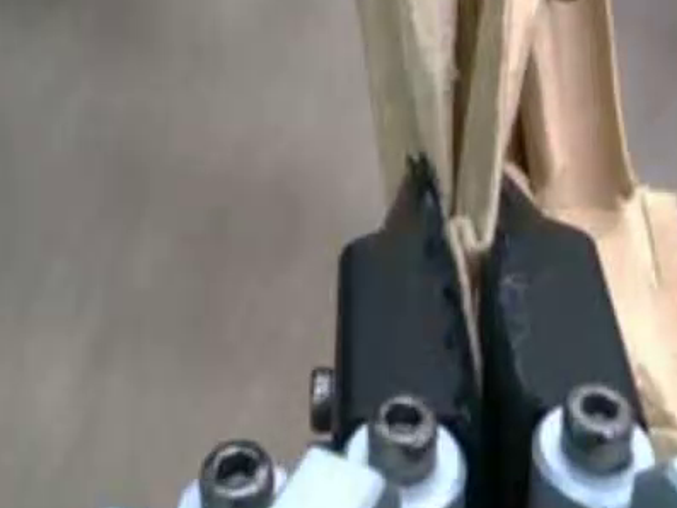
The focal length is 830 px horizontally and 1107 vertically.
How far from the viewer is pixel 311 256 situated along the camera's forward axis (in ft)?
1.678

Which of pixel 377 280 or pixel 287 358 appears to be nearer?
pixel 377 280

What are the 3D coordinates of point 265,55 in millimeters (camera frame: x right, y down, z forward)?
(-50, -104, 576)

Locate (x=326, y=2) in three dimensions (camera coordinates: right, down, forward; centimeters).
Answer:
(-0.8, -14.3, 62.6)

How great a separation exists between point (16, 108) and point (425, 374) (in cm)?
43.0

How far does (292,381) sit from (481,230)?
1.166ft

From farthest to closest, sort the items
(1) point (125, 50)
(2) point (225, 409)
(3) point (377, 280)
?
(1) point (125, 50) > (2) point (225, 409) > (3) point (377, 280)

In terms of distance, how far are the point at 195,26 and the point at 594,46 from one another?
1.480ft

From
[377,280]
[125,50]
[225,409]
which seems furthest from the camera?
[125,50]

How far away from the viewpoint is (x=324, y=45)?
0.602 metres

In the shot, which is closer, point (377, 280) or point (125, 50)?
point (377, 280)

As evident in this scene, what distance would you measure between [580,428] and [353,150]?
0.479 m

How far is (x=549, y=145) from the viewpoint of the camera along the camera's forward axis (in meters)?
0.149

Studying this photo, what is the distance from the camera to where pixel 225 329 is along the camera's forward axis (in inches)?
18.39

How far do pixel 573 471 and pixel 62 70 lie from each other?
466 mm

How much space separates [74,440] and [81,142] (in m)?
0.142

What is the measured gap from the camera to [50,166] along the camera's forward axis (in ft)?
1.539

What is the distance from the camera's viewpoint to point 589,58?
0.490 feet

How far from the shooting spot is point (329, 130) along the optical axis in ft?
1.857

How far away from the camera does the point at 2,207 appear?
0.448m

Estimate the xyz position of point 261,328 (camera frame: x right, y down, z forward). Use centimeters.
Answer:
(-4.3, 3.1, 47.6)

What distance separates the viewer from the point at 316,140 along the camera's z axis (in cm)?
55.6
